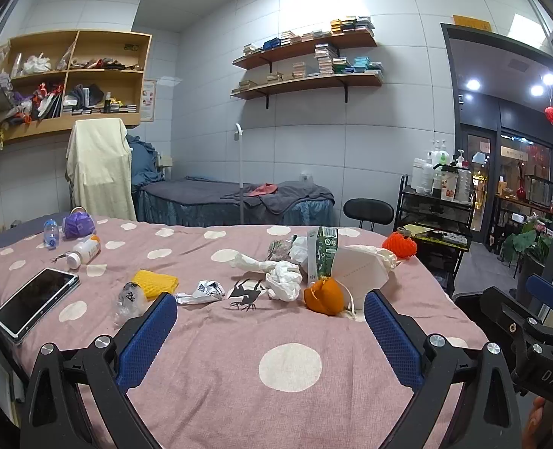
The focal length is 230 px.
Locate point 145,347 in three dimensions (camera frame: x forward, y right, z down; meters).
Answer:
(0.074, -0.053, 0.050)

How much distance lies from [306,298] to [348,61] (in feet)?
4.805

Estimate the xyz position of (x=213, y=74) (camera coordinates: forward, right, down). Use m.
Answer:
(2.084, -0.672, -1.636)

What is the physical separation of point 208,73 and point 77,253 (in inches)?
96.82

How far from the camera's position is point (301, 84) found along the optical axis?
1429mm

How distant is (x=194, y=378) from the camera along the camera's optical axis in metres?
0.197

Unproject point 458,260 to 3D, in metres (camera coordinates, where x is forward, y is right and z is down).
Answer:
(0.769, 0.789, 0.153)

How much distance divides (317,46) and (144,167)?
2033 millimetres

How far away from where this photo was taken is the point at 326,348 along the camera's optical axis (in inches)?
9.45

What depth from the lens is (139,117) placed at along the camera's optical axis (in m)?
1.574

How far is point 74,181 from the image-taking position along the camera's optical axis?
1052mm

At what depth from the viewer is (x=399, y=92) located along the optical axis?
114.8cm

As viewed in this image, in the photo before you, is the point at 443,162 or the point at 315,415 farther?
the point at 443,162

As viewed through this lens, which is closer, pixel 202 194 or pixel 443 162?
pixel 443 162

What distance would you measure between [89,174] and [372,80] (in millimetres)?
1877

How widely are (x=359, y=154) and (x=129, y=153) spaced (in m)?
1.594

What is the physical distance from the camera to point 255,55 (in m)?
1.499

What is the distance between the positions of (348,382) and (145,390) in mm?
213

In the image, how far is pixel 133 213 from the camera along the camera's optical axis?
1.390 m

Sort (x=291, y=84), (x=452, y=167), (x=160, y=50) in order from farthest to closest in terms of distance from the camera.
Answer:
(x=160, y=50) > (x=291, y=84) > (x=452, y=167)

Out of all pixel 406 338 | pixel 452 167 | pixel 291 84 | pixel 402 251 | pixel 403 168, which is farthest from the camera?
pixel 291 84

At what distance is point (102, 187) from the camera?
1.196 m

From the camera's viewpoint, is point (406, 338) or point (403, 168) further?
point (403, 168)
